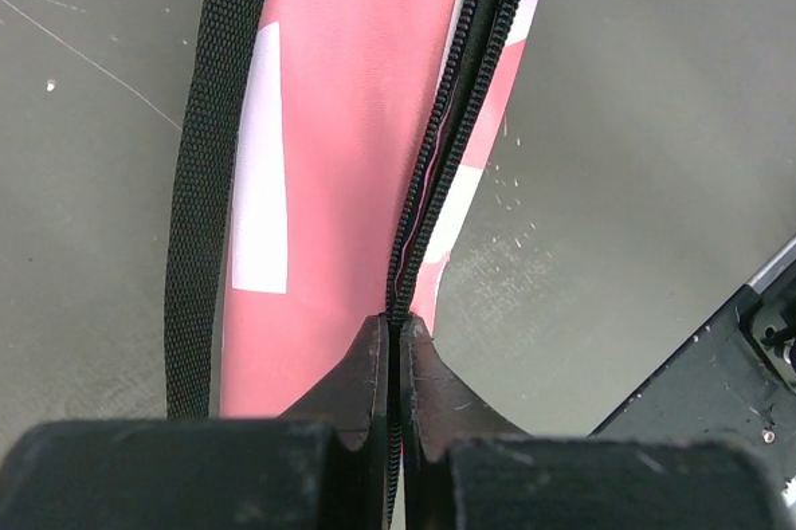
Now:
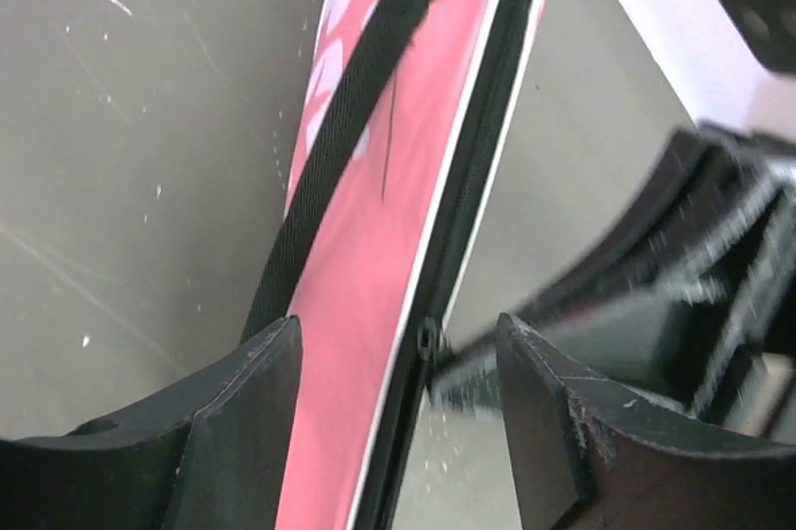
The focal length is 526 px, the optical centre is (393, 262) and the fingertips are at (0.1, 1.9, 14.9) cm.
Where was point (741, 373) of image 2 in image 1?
out of view
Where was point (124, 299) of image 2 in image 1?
[88, 34]
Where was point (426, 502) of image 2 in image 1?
[495, 284]
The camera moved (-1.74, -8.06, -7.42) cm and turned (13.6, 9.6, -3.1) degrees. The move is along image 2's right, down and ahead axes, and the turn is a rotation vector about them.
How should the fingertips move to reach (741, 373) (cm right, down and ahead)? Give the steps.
Match in image 1: out of view, so can't triangulate
Depth: about 14.2 cm
Right of the camera = (x - centre x) * depth / focal length = (741 - 393) * 14.2 / 526 = 9.4 cm
Down from the camera = (y - centre y) * depth / focal length = (373 - 262) * 14.2 / 526 = 3.0 cm
Offset = (right, down, depth) - fingertips = (9.4, 3.0, 14.2) - (0.1, 1.9, 14.9) = (9.3, 1.1, -0.7) cm
Is that point where the fingertips would close? no
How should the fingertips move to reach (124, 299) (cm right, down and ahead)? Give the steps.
Match in image 1: (88, 34)
Lens distortion: small
Corrected for the turn = (88, 34) rotated by (-13.6, -9.6, 3.1) degrees = (-2, 135)
Disparity in y = 135 - 299 = -164 px
Pixels from centre = 135 - 262 = -127 px
Depth = (focal length * move down - pixels from centre * move ahead) / disparity = (526 * (-8.06) - (-127) * (-7.42)) / (-164) = (-4239.56 - 942.34) / (-164) = -5181.9 / (-164) = 31.6 cm
Right of the camera: about -16.3 cm
Down from the camera: about 2.3 cm
Offset = (right, down, depth) - fingertips = (-16.3, 2.3, 31.6) - (0.1, 1.9, 14.9) = (-16.4, 0.4, 16.7) cm
Is that point where the fingertips would close? no
